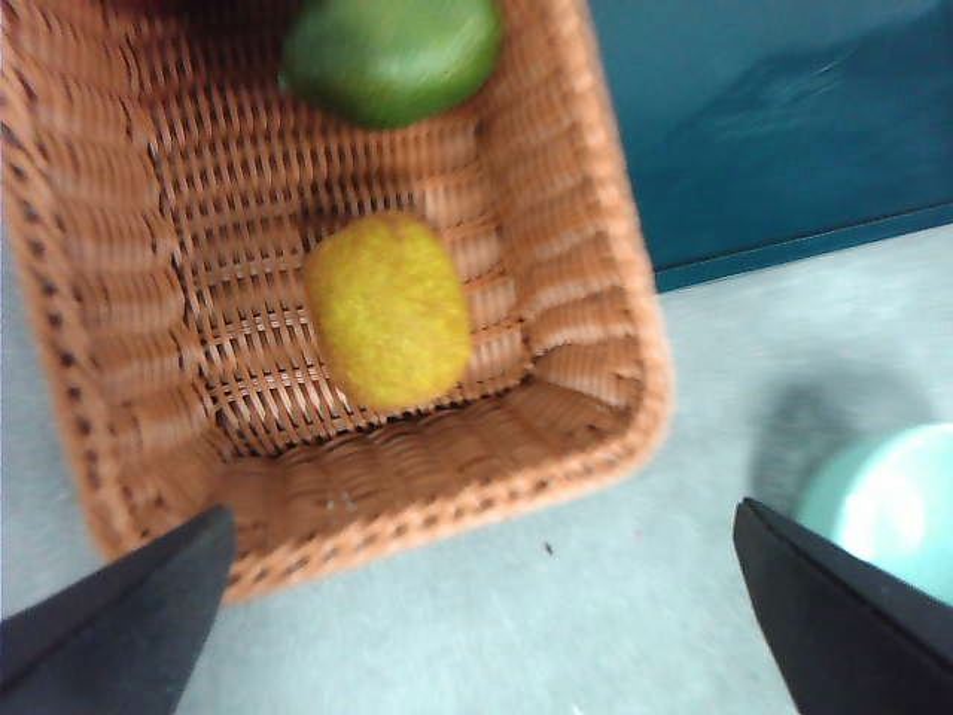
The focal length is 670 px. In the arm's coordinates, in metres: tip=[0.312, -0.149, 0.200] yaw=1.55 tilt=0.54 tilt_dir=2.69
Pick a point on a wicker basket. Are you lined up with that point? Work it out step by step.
Wicker basket: pixel (596, 319)
Spot straight below the gripper: (413, 487)
Error right in the image ≈ 0.069 m
Error up in the image ≈ 0.060 m
Image right, in the arm's axes = (cos(yaw), sin(yaw)) = (cos(1.55), sin(1.55)) = (0.021, 1.000)
Image up, in the arm's axes = (-sin(yaw), cos(yaw)) = (-1.000, 0.021)
Move = error right × image right + error up × image up = 0.069 × (0.021, 1.000) + 0.060 × (-1.000, 0.021) = (-0.059, 0.070) m
Goal = tip + move = (0.312, -0.149) + (-0.059, 0.070) = (0.253, -0.079) m
Length of the move = √((-0.059)² + 0.070²) = 0.092 m
Lined up (within 0.02 m)? 0.092 ≥ 0.02, so no
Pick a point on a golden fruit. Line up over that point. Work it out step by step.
Golden fruit: pixel (389, 312)
Spot straight below the gripper: (413, 487)
Error right in the image ≈ -0.009 m
Error up in the image ≈ 0.059 m
Image right, in the arm's axes = (cos(yaw), sin(yaw)) = (cos(1.55), sin(1.55)) = (0.021, 1.000)
Image up, in the arm's axes = (-sin(yaw), cos(yaw)) = (-1.000, 0.021)
Move = error right × image right + error up × image up = -0.009 × (0.021, 1.000) + 0.059 × (-1.000, 0.021) = (-0.059, -0.008) m
Goal = tip + move = (0.312, -0.149) + (-0.059, -0.008) = (0.253, -0.157) m
Length of the move = √((-0.059)² + (-0.008)²) = 0.060 m
Lined up before the move (within 0.02 m)? 0.060 ≥ 0.02, so no
